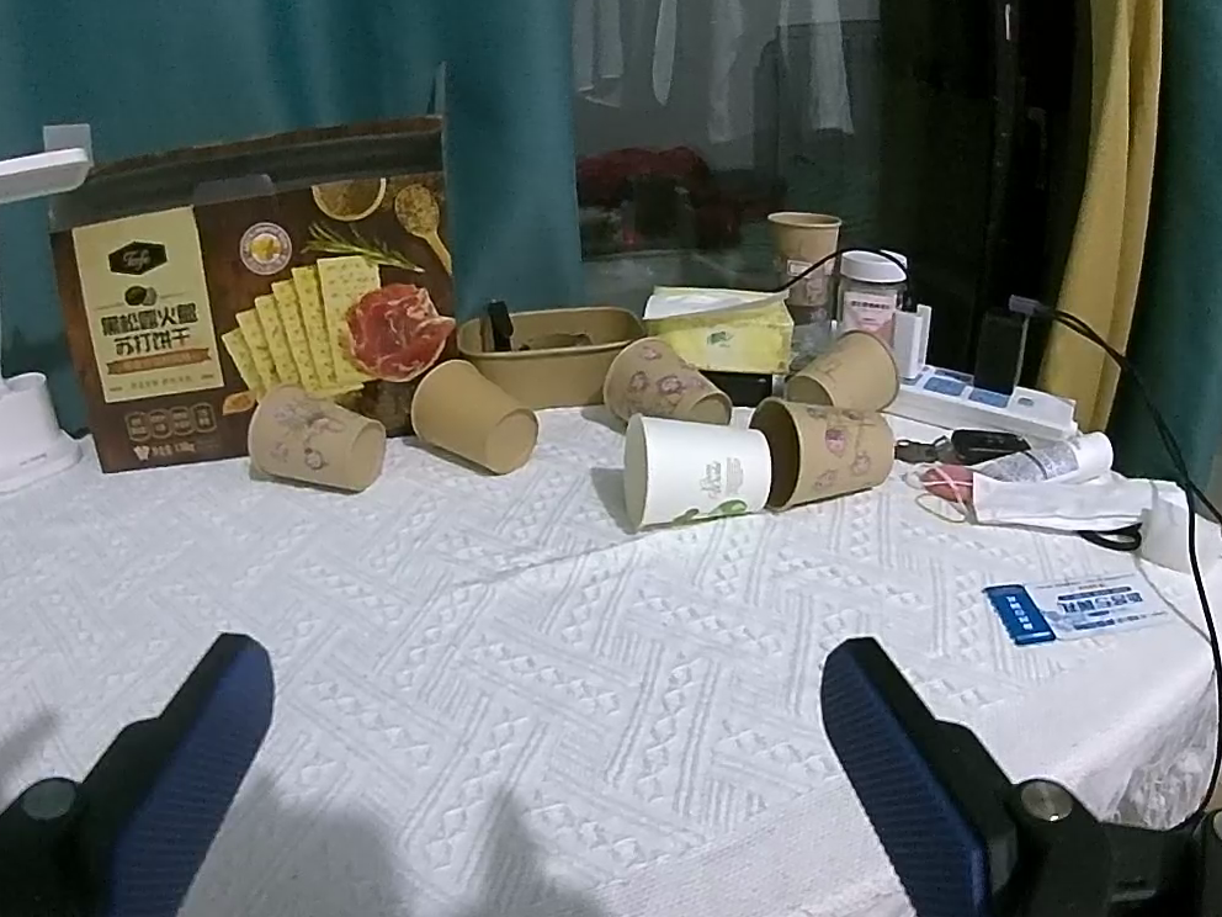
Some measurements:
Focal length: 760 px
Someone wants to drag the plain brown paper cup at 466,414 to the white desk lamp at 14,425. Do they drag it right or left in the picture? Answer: Left.
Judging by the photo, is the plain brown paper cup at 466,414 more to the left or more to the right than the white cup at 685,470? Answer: Left.
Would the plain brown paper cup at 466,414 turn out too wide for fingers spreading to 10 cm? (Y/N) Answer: N.
